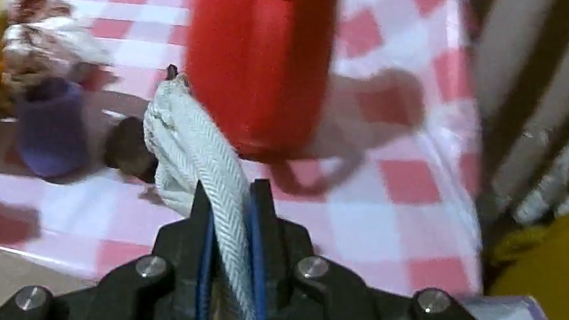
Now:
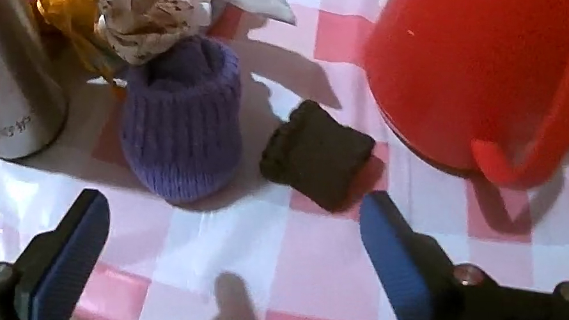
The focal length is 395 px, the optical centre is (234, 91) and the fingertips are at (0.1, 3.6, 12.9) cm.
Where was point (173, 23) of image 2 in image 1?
[42, 68]
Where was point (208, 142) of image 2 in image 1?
[61, 135]
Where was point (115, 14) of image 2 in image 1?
[11, 66]
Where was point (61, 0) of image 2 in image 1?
out of view
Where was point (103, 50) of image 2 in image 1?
[9, 96]
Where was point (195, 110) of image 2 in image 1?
[51, 114]
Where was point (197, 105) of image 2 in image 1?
[52, 111]
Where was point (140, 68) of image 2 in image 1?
[24, 94]
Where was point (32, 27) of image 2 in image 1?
out of view
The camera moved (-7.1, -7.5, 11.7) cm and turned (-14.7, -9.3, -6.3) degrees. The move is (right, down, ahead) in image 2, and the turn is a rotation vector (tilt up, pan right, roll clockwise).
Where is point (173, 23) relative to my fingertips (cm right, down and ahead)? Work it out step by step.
Same point in image 1: (42, 68)
Lens distortion: noticeable, but triangulation still works here
Corrected for the turn = (42, 68) rotated by (14.7, 9.3, 6.3) degrees = (117, -51)
Shift in y = -51 - 23 = -74 px
Pixels from centre = -51 - 91 = -142 px
Depth = (focal length * move down - pixels from centre * move ahead) / shift = (395 * (-7.5) - (-142) * 11.7) / (-74) = (-2962.5 - (-1661.4)) / (-74) = -1301.1 / (-74) = 17.6 cm
Right of the camera = (x - centre x) * depth / focal length = (173 - 234) * 17.6 / 395 = -2.7 cm
Down from the camera = (y - centre y) * depth / focal length = (23 - 91) * 17.6 / 395 = -3.0 cm
From the fingertips = (right, down, depth) - fingertips = (-2.7, -3.0, 17.6) - (0.1, 3.6, 12.9) = (-2.8, -6.6, 4.7) cm
Between the fingers? no
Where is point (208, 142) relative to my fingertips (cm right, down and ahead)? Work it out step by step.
Same point in image 1: (61, 135)
Lens distortion: noticeable, but triangulation still works here
Corrected for the turn = (61, 135) rotated by (14.7, 9.3, 6.3) degrees = (134, 18)
Shift in y = 18 - 142 = -124 px
Pixels from centre = 18 - 91 = -73 px
Depth = (focal length * move down - pixels from centre * move ahead) / shift = (395 * (-7.5) - (-73) * 11.7) / (-124) = (-2962.5 - (-854.1)) / (-124) = -2108.4 / (-124) = 17.0 cm
Right of the camera = (x - centre x) * depth / focal length = (208 - 234) * 17.0 / 395 = -1.1 cm
Down from the camera = (y - centre y) * depth / focal length = (142 - 91) * 17.0 / 395 = 2.2 cm
From the fingertips = (right, down, depth) - fingertips = (-1.1, 2.2, 17.0) - (0.1, 3.6, 12.9) = (-1.2, -1.4, 4.1) cm
Between the fingers? no
